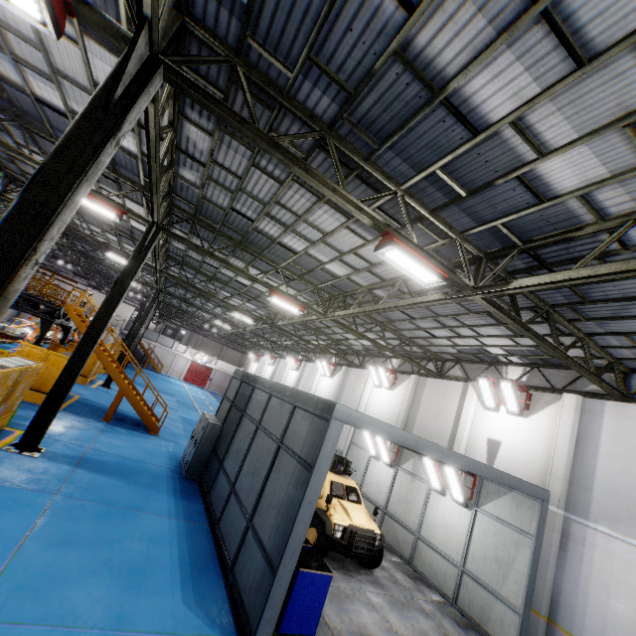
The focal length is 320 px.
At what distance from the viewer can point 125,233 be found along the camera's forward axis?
17.7 meters

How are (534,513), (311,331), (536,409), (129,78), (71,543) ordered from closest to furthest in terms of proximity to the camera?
(129,78) < (71,543) < (534,513) < (536,409) < (311,331)

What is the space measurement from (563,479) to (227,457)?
11.3 meters

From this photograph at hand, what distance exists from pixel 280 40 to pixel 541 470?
47.7 feet

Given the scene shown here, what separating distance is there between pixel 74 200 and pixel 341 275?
359 inches

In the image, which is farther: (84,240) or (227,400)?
(84,240)

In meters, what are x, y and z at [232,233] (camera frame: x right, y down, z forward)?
(-3.34, -3.30, 12.37)

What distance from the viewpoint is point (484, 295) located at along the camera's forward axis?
24.1 ft

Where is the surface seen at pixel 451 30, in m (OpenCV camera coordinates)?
(1.68, -3.62, 4.00)

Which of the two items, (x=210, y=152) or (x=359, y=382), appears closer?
(x=210, y=152)

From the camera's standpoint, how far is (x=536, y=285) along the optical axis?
6266mm

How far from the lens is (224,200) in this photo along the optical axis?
10188 millimetres

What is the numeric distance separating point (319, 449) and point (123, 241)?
63.8ft

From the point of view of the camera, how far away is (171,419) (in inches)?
834

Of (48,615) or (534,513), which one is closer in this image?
(48,615)

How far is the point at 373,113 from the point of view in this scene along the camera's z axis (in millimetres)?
5457

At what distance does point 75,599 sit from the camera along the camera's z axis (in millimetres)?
5270

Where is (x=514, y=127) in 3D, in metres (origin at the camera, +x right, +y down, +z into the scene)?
(2.92, -2.83, 4.73)

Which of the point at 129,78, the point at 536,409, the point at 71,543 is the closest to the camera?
the point at 129,78

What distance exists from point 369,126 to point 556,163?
312cm

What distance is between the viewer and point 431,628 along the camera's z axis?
8.23 metres

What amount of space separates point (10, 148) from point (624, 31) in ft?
47.7

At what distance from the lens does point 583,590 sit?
923 cm
